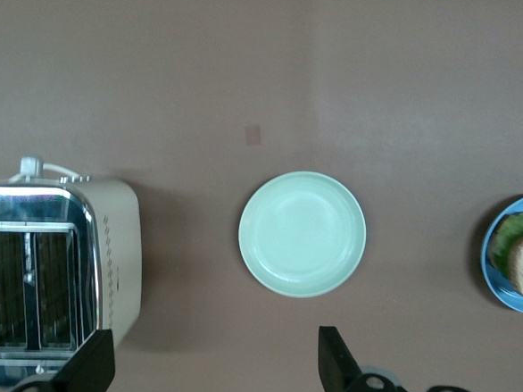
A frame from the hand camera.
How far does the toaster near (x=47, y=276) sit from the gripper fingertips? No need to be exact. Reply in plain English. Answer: About 329mm from the toaster near (x=47, y=276).
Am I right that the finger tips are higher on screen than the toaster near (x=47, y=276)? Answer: No.
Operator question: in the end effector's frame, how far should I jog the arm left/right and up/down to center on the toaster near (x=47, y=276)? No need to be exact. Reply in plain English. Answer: Shift 219mm left and 45mm down.
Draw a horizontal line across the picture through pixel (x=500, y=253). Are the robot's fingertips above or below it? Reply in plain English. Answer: In the picture, the robot's fingertips are below pixel (x=500, y=253).
